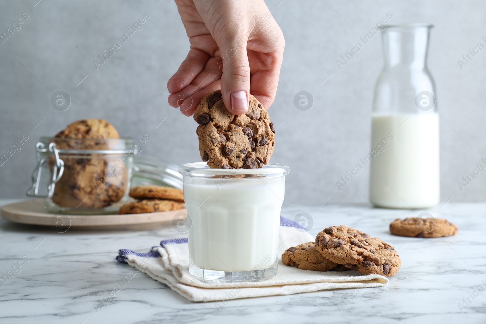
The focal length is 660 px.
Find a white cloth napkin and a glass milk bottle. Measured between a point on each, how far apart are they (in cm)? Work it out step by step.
White cloth napkin: at (281, 283), depth ≈ 47.3 cm
Glass milk bottle: at (404, 123), depth ≈ 75.9 cm
Offset across the image ≈ 20.7 cm
Depth offset = 75.9 − 47.3 = 28.6 cm
Total distance = √(offset across the image² + depth offset²) = √(20.7² + 28.6²) = 35.3 cm
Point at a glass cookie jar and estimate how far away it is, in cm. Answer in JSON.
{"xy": [83, 174], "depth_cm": 66.5}
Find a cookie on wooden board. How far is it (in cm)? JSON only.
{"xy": [149, 206], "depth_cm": 66.4}
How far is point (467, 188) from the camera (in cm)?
93.7
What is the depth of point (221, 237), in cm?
47.6
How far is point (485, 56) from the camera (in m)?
0.91
